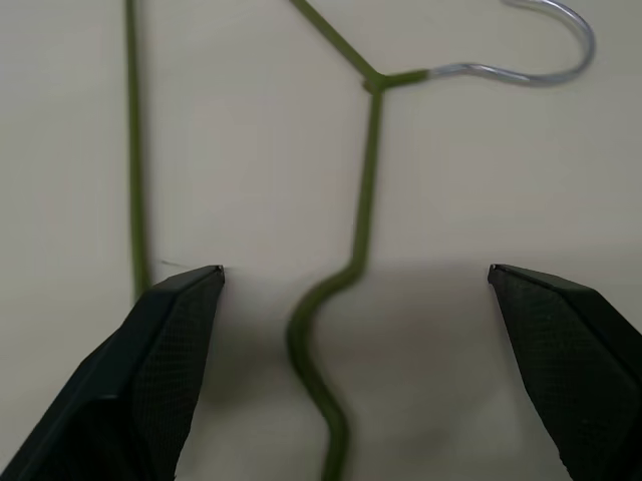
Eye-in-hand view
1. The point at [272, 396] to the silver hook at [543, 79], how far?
0.13 meters.
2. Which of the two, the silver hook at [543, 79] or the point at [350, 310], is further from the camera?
The silver hook at [543, 79].
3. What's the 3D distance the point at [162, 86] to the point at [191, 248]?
0.06 meters.
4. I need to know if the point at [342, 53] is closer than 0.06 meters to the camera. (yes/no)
No.
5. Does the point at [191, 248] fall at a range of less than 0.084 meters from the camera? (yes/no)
No.
